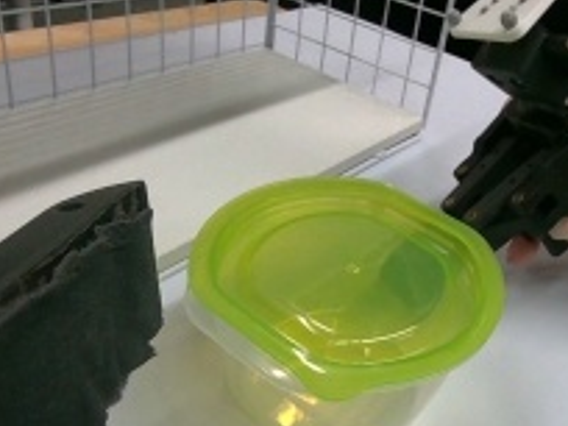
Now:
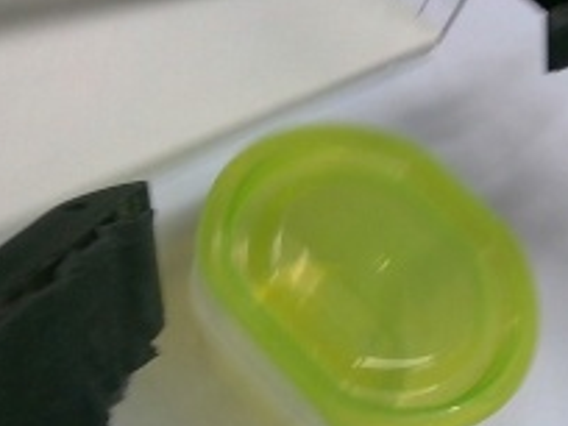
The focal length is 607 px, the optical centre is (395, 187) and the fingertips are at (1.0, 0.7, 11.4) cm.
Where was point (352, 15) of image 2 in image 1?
[338, 119]
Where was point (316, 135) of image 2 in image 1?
[283, 189]
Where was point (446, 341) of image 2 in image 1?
[417, 317]
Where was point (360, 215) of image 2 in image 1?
[335, 242]
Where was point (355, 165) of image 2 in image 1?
[322, 205]
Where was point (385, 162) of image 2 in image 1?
[350, 198]
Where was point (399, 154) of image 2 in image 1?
[362, 190]
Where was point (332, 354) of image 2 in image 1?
[314, 342]
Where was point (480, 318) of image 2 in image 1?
[445, 297]
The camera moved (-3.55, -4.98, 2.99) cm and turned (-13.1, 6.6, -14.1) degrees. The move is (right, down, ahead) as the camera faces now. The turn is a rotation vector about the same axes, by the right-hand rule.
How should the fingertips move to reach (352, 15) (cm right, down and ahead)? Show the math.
Match in image 1: (338, 119)
Lens distortion: small
Corrected for the turn = (338, 119) rotated by (13.1, -6.6, 14.1) degrees = (299, -51)
Parallax in y = -51 − 15 = -66 px
Pixels from centre = -51 − 187 = -238 px
Depth = (focal length × move down − pixels from centre × move ahead) ÷ parallax = (607 × (-4.98) − (-238) × 2.99) ÷ (-66) = (-3022.86 − (-711.62)) ÷ (-66) = -2311.24 ÷ (-66) = 35.0 cm
Right of the camera = (x − centre x) × depth ÷ focal length = (352 − 395) × 35.0 ÷ 607 = -2.5 cm
Down from the camera = (y − centre y) × depth ÷ focal length = (15 − 187) × 35.0 ÷ 607 = -9.9 cm
Offset = (right, down, depth) − fingertips = (-2.5, -9.9, 35.0) − (1.0, 0.7, 11.4) = (-3.5, -10.6, 23.6) cm
Between the fingers? no
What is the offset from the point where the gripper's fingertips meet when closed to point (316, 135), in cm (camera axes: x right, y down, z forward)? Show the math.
Match in image 1: (283, 189)
Lens distortion: small
Corrected for the turn = (283, 189) rotated by (13.1, -6.6, 14.1) degrees = (225, 9)
Parallax in y = 9 − 135 = -126 px
Pixels from centre = 9 − 187 = -178 px
Depth = (focal length × move down − pixels from centre × move ahead) ÷ parallax = (607 × (-4.98) − (-178) × 2.99) ÷ (-126) = (-3022.86 − (-532.22)) ÷ (-126) = -2490.64 ÷ (-126) = 19.8 cm
Right of the camera = (x − centre x) × depth ÷ focal length = (316 − 395) × 19.8 ÷ 607 = -2.6 cm
Down from the camera = (y − centre y) × depth ÷ focal length = (135 − 187) × 19.8 ÷ 607 = -1.7 cm
Offset = (right, down, depth) − fingertips = (-2.6, -1.7, 19.8) − (1.0, 0.7, 11.4) = (-3.6, -2.4, 8.4) cm
Between the fingers? no
